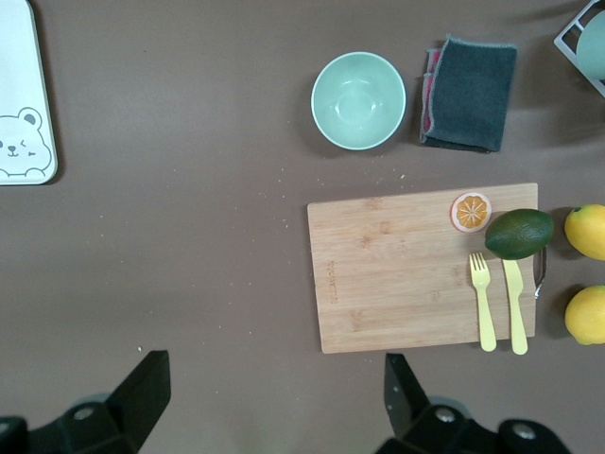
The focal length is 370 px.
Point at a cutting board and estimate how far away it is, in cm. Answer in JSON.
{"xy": [391, 271], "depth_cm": 54.6}
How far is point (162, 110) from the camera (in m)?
0.53
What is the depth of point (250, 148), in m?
0.53
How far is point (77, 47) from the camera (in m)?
0.52
